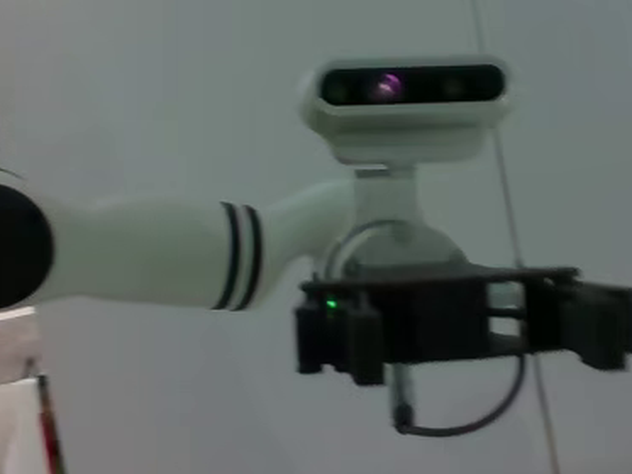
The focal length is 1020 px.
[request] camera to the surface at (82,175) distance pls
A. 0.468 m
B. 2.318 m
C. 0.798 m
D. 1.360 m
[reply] C.
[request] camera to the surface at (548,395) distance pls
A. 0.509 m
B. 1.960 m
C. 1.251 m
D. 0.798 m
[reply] D.
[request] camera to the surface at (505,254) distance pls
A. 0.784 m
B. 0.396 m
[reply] A.
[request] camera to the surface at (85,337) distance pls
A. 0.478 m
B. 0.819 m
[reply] B.
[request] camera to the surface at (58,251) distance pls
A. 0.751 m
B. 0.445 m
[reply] B.
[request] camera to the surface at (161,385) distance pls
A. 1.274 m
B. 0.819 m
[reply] B.
